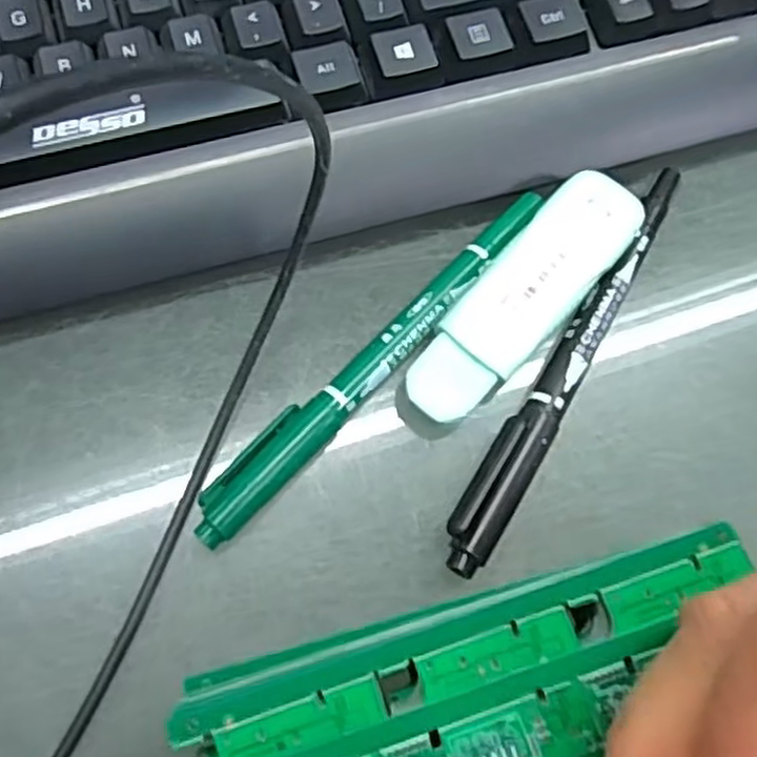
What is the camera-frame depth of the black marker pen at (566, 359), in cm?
21.9
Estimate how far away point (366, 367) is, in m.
0.21
